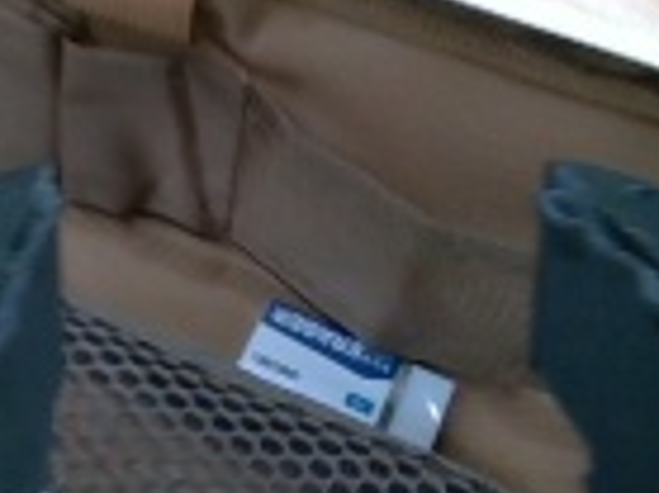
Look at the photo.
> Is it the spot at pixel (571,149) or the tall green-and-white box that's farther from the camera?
I can't spot any tall green-and-white box.
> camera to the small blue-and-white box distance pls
~21.7 centimetres
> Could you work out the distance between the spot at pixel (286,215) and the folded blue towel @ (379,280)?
I can't tell, because I don't see any folded blue towel.
